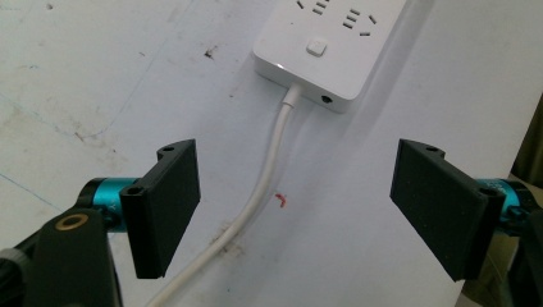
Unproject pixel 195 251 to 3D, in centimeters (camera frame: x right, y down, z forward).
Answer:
(-5.8, 7.4, 21.1)

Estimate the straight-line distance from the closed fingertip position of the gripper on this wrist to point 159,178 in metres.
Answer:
0.054

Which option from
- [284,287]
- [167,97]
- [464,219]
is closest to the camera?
[464,219]

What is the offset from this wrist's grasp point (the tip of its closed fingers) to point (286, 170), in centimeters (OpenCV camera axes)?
(0.2, 1.2, 10.7)

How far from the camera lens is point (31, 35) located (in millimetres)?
246

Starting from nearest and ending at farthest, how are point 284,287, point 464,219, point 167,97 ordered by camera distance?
point 464,219 < point 284,287 < point 167,97

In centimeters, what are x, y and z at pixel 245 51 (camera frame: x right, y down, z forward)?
(-2.3, -8.7, 23.8)

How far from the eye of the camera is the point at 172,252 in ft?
0.274

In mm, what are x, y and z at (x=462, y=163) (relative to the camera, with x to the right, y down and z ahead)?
(150, 7, 216)

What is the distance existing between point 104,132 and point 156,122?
4.4 centimetres

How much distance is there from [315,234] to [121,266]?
0.492 ft

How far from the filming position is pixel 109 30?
0.805 feet

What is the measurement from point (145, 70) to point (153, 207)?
0.660 ft

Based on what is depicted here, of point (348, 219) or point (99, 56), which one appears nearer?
point (348, 219)

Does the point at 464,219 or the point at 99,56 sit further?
the point at 99,56

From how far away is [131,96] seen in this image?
23.4 cm

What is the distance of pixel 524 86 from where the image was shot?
226mm

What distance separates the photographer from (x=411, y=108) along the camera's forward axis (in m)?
0.225

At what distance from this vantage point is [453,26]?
23.7 cm

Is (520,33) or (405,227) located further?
(520,33)

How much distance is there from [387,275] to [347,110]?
127 mm

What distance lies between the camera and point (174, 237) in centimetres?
8.6

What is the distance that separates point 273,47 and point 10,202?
0.791ft

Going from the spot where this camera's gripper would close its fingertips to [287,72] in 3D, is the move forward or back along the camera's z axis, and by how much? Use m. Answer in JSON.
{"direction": "forward", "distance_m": 0.092}

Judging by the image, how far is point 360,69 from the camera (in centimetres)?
20.1

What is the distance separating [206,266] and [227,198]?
0.052 meters

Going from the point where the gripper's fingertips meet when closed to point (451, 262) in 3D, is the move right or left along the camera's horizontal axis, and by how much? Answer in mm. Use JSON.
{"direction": "right", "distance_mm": 41}
